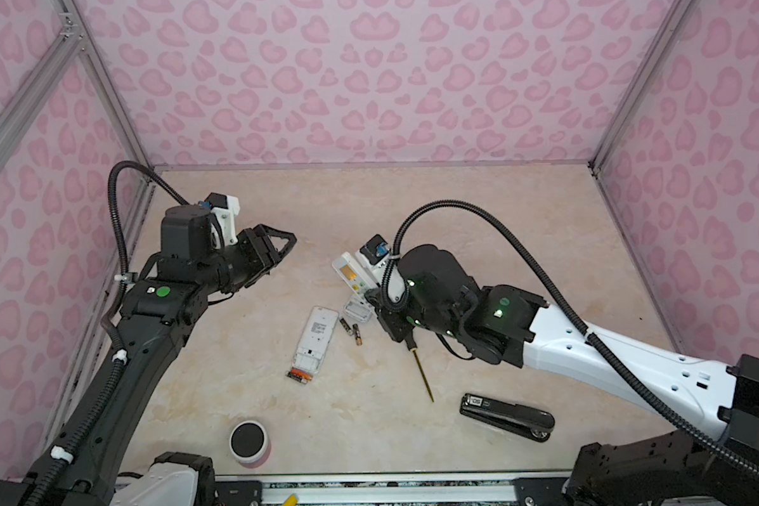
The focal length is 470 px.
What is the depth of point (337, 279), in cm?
78.3
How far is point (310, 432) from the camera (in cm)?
82.6
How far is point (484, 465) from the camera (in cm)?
79.5
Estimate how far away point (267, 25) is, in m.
0.974
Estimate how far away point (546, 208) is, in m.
1.157
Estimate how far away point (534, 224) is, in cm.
112.1
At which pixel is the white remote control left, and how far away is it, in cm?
(319, 329), 92.7 cm
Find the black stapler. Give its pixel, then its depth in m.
(535, 424), 0.794 m
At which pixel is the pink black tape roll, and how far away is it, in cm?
(249, 442), 76.6 cm
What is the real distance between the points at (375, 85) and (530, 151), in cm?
46.5
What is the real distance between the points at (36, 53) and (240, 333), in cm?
63.4
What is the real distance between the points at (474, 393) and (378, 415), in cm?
18.1
